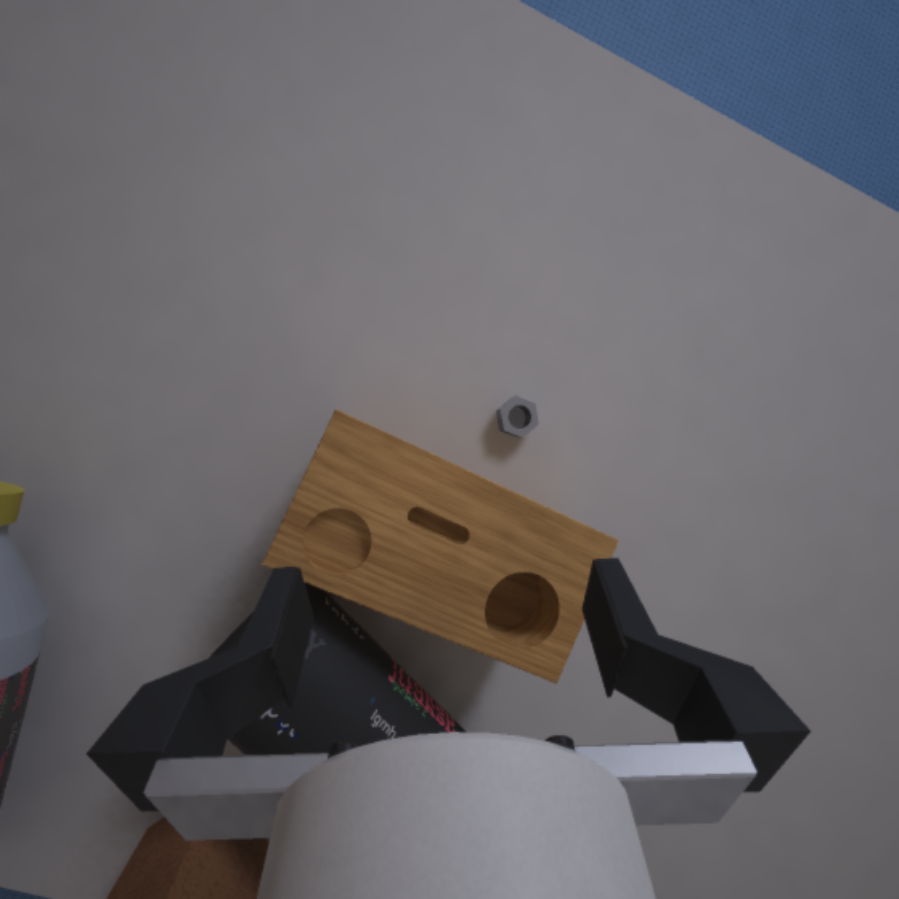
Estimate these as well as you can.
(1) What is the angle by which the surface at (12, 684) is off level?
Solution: ~82°
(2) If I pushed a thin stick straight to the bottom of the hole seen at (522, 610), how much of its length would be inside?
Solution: ~1.0 inches
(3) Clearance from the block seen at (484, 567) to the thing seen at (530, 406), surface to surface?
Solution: ~1.1 inches
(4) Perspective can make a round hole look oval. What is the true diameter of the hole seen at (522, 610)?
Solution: ~1.3 inches
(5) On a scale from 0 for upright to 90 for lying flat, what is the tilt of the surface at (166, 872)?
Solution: ~0°
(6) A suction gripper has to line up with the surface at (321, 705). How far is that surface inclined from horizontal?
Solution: ~21°
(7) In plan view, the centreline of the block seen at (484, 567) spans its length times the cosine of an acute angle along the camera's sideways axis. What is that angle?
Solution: ~25°
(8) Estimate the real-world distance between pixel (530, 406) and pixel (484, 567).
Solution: ~3.7 inches
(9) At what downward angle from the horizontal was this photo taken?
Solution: ~81°
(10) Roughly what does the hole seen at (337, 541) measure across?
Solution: ~1.0 inches
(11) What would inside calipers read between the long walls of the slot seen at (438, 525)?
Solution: ~0.3 inches
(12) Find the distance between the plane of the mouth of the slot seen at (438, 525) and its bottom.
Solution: ~0.3 inches
